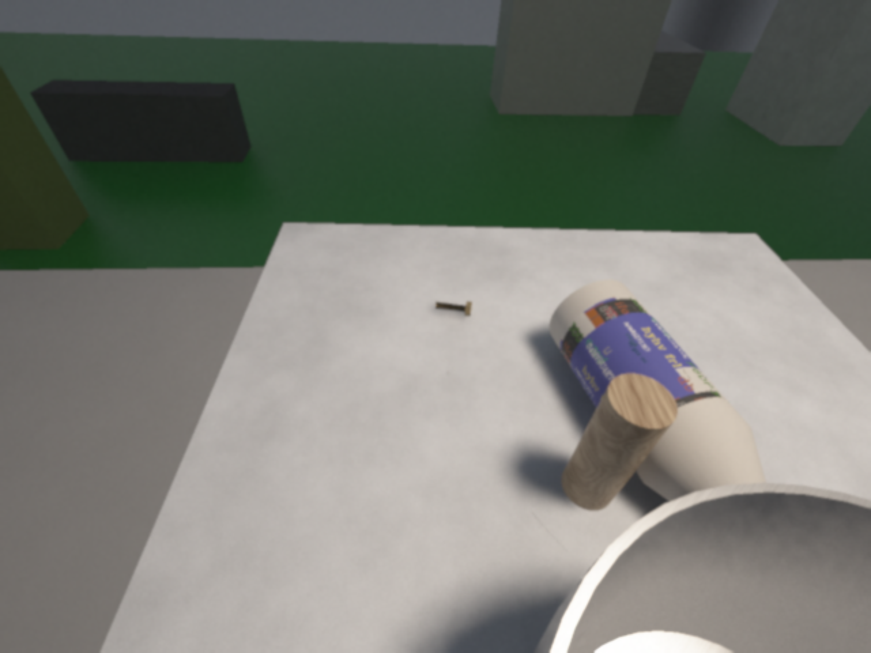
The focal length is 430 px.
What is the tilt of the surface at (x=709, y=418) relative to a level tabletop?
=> 7°
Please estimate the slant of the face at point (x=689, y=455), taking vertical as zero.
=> 41°
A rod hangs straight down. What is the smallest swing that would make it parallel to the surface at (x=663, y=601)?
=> 19°
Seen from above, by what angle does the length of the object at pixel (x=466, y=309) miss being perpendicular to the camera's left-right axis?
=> 84°
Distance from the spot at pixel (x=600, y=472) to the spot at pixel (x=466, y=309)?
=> 14.2 cm
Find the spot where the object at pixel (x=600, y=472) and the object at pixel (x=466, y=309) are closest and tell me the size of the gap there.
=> 11.6 cm
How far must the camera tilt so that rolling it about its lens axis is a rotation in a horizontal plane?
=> 45°
